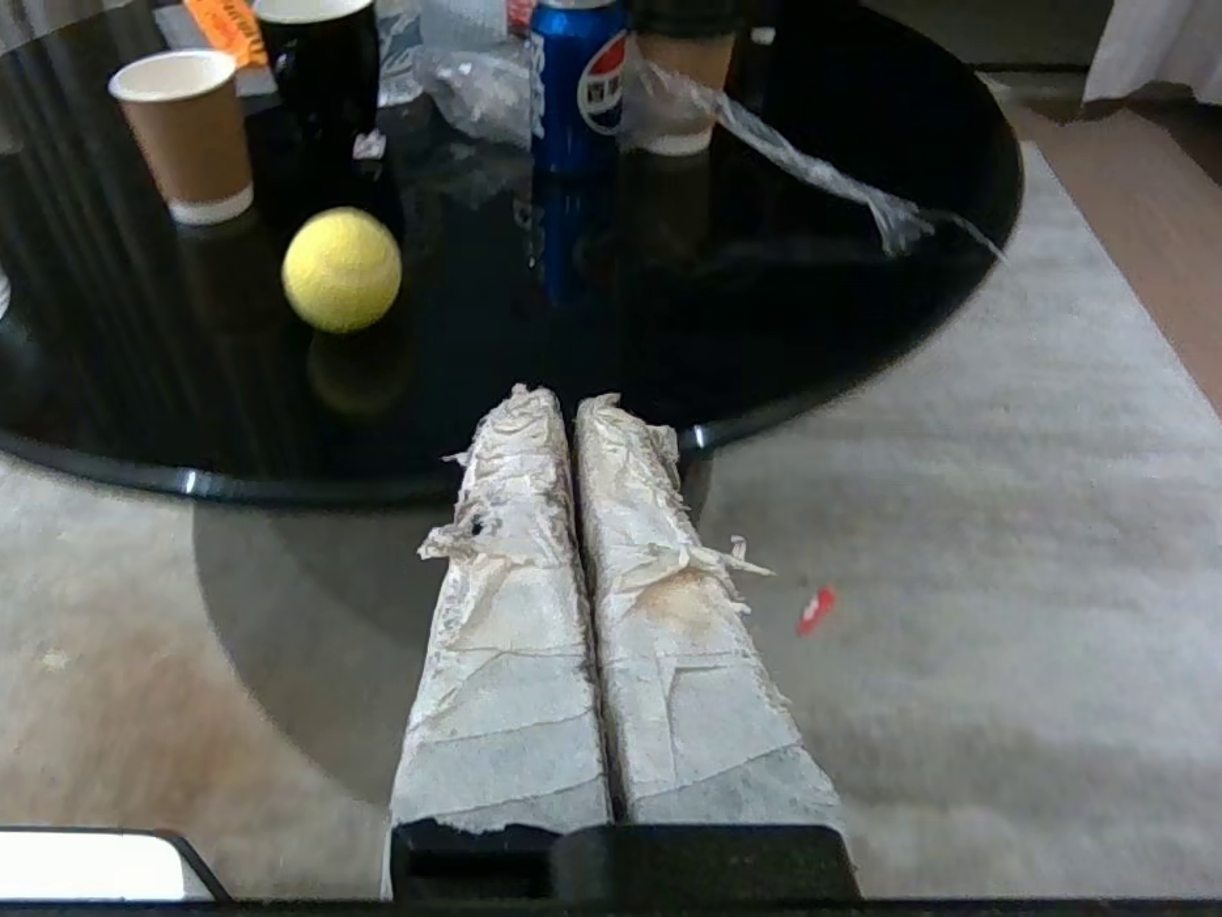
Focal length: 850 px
**How far into the scene is the fuzzy yellow-green tennis ball, counting from the camera in m? Digits only.**
0.456

**Judging by the image, how wide do you think the fuzzy yellow-green tennis ball is in m? Digits only.**
0.068

